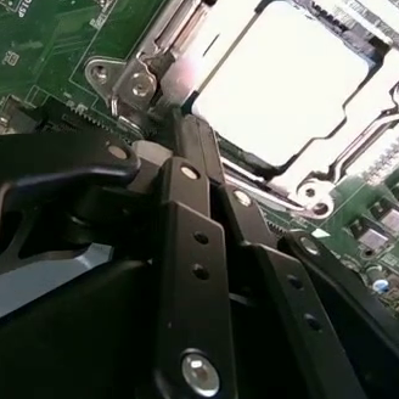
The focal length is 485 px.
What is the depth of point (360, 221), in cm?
17.9
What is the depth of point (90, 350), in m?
0.067
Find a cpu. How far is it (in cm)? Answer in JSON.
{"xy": [279, 77], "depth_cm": 14.3}
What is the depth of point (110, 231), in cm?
11.0
